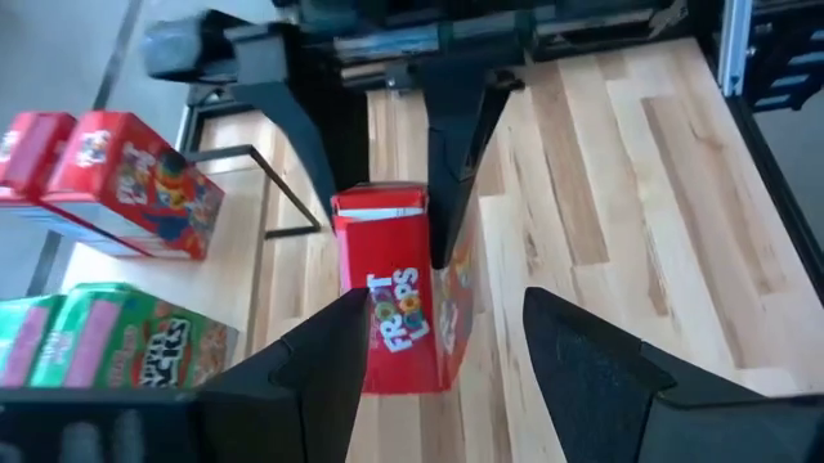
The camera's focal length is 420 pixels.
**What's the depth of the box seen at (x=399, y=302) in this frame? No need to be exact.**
141 mm.

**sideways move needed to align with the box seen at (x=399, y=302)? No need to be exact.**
15 mm to the left.

